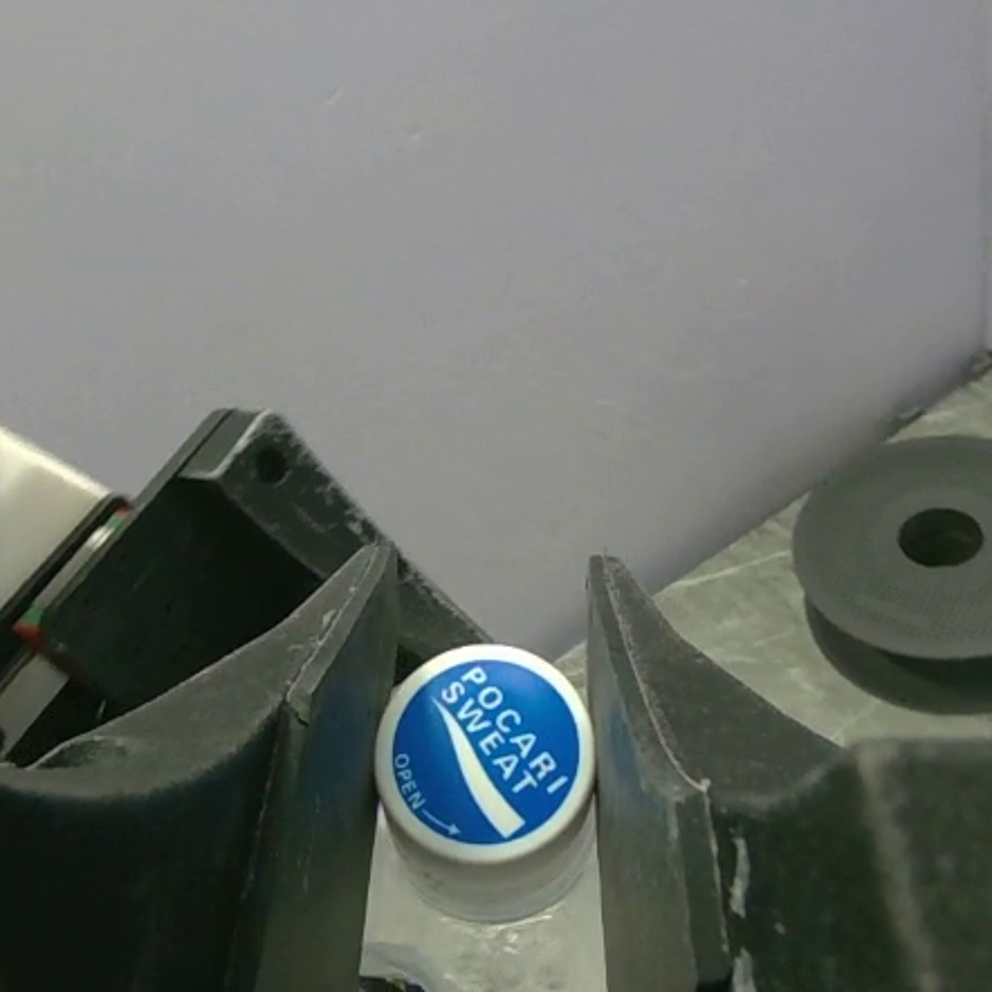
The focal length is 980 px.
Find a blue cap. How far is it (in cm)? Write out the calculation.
Location: (481, 757)
Edge pixels: (484, 645), (484, 862)
Apparent size = 862 − 645 = 217 px
Actual size ≈ 2.8 cm
Distance = focal length × actual size / apparent size = 980 × 2.8 / 217 = 12.6 cm
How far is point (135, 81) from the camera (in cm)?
49.7
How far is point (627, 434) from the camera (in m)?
0.738
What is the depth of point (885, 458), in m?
0.731
